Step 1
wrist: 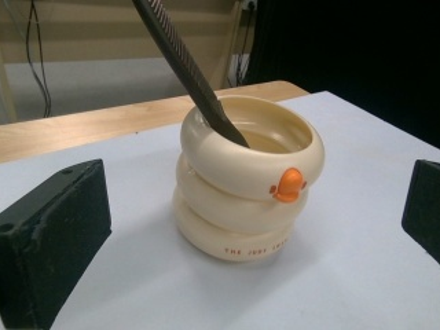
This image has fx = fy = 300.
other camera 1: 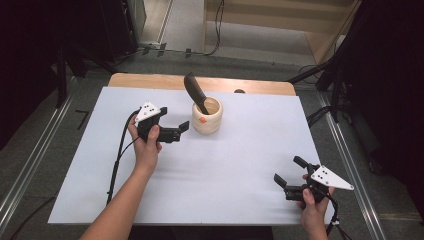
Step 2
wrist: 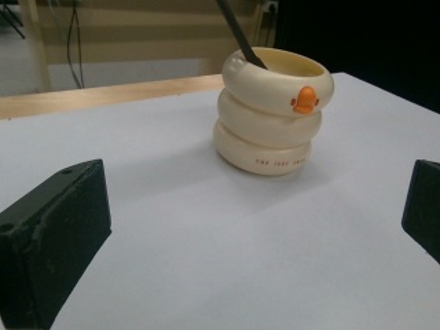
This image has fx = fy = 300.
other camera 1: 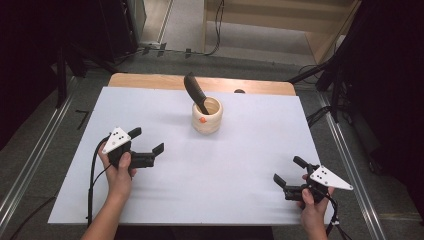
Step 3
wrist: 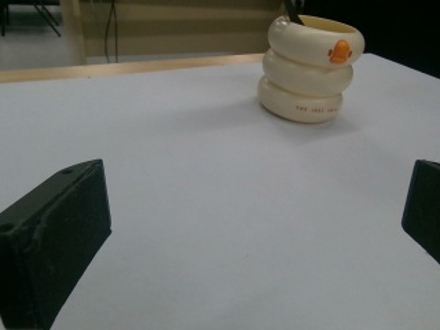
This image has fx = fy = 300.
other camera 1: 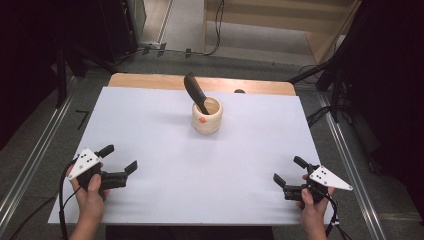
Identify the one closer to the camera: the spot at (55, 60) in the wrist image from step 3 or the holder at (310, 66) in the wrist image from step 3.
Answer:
holder at (310, 66) in the wrist image from step 3
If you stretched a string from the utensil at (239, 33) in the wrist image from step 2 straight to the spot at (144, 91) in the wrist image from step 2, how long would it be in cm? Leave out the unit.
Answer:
26.3
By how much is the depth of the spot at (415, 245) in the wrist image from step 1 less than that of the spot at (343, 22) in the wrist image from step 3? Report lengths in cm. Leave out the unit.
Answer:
111.8
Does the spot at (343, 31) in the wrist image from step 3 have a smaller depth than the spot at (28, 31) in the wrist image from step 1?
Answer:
yep
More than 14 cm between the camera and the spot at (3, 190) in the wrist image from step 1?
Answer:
yep
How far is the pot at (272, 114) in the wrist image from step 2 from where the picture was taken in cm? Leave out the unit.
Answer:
25.4
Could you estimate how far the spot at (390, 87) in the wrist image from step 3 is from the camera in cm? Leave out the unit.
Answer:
48.8
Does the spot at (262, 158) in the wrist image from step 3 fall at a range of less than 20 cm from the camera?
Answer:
nope
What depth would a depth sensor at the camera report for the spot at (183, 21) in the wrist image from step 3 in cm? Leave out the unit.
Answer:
156.7
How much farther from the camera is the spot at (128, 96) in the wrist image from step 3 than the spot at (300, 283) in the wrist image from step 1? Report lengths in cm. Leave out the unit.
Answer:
12.4
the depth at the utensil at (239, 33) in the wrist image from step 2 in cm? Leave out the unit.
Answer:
23.3
